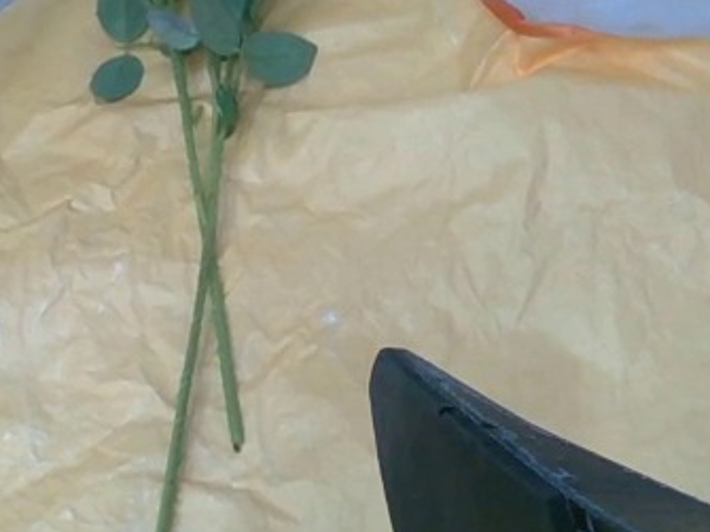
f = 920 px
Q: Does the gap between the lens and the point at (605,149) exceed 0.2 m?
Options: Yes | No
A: Yes
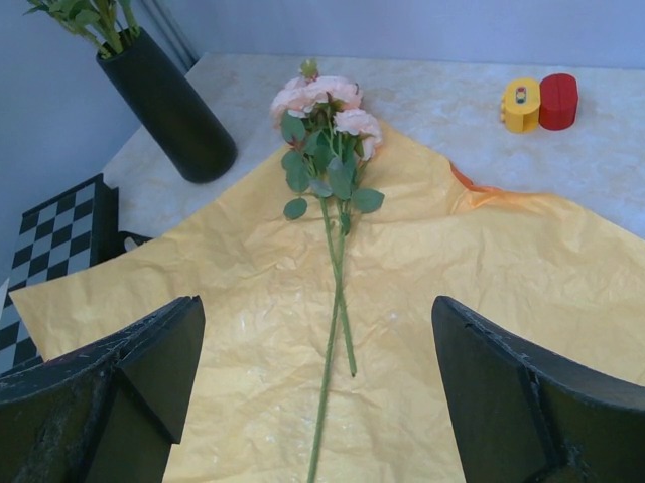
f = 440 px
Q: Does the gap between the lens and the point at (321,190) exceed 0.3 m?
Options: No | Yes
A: Yes
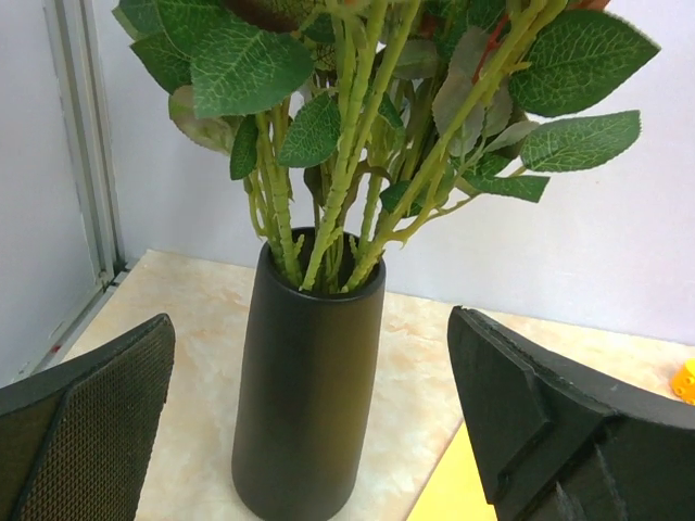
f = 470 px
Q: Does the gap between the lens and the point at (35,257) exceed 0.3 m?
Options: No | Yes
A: Yes
